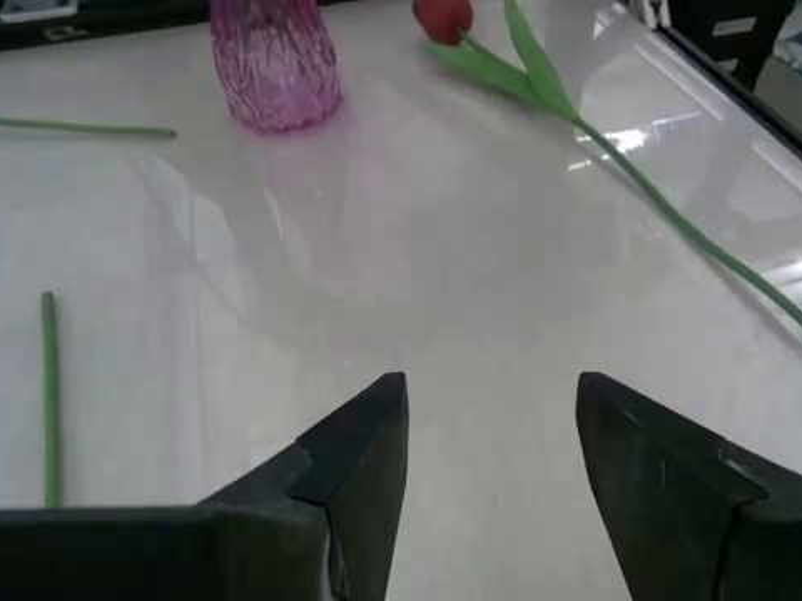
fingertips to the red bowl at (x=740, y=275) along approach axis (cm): Not in this picture.
